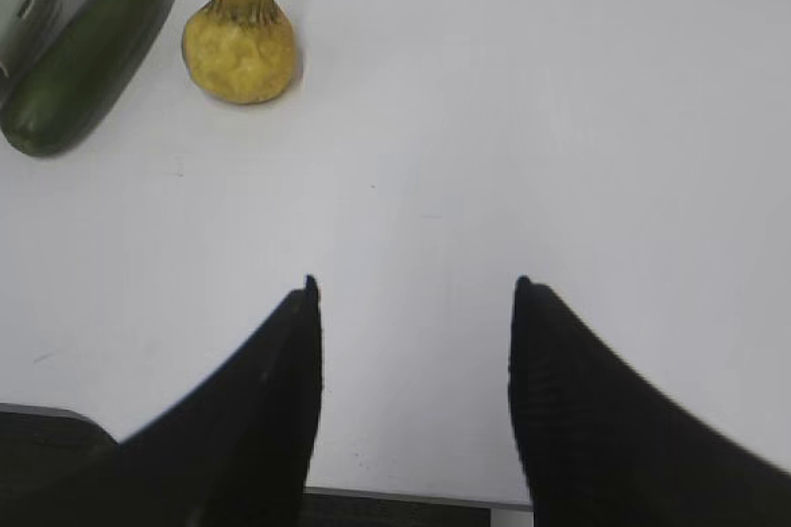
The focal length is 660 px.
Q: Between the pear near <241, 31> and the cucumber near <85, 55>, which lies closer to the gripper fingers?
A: pear
